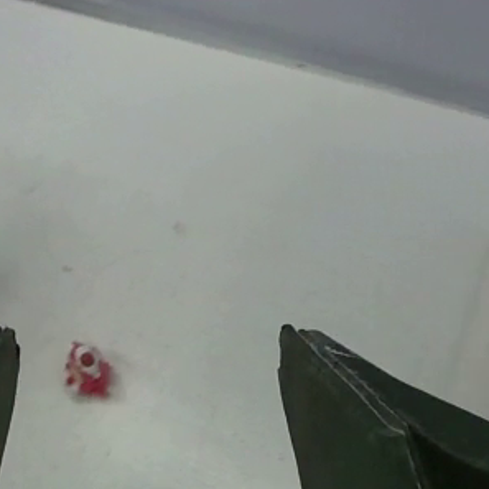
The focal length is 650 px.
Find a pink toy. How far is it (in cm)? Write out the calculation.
Location: (89, 372)
Edges: (86, 396), (90, 347)
Apparent size = sqrt((90 - 86)^2 + (396 - 347)^2) = 49 px
Real size: about 4.7 cm
Distance = focal length * real size / apparent size = 650 * 4.7 / 49 = 62.3 cm
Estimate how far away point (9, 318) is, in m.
0.69
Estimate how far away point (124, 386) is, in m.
0.62
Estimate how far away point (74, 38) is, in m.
0.90
